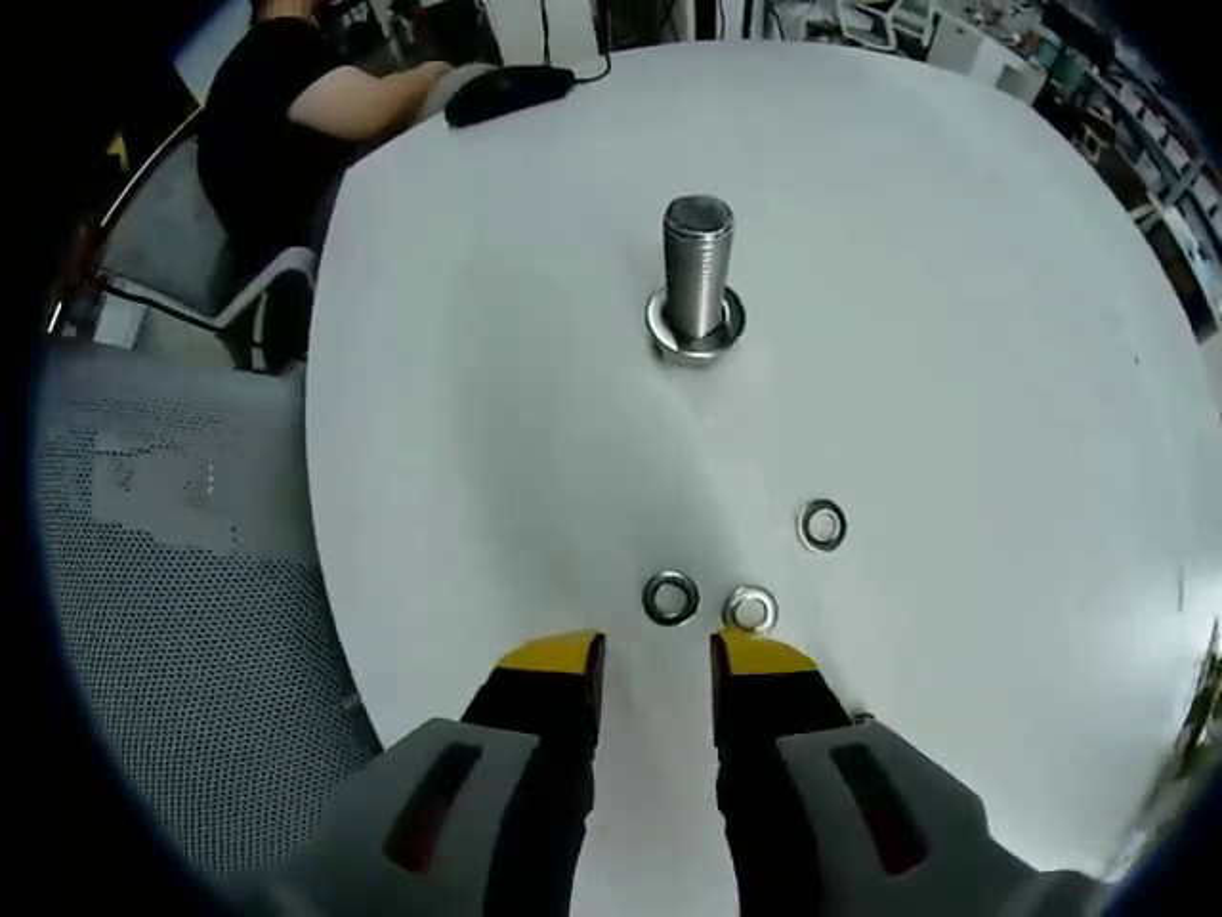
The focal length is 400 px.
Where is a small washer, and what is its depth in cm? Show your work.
Pixel: (669, 577)
Edges: (642, 598), (697, 598)
Apparent size = 697 − 642 = 55 px
Physical size ≈ 1.9 cm
Depth = focal length × physical size ÷ apparent size = 400 × 1.9 ÷ 55 = 13.8 cm
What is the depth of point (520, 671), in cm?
8.4
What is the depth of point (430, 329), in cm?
17.4
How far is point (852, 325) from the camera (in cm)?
15.5
